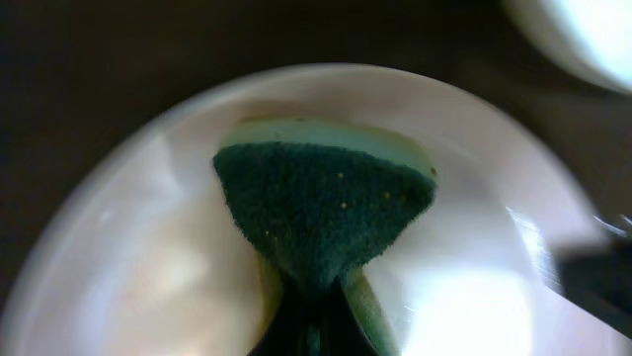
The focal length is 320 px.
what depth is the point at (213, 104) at 10.2 centimeters
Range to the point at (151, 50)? 10.7 centimeters
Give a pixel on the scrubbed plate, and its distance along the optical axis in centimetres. (118, 246), 9.9 centimeters
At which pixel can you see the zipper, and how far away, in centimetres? not in view
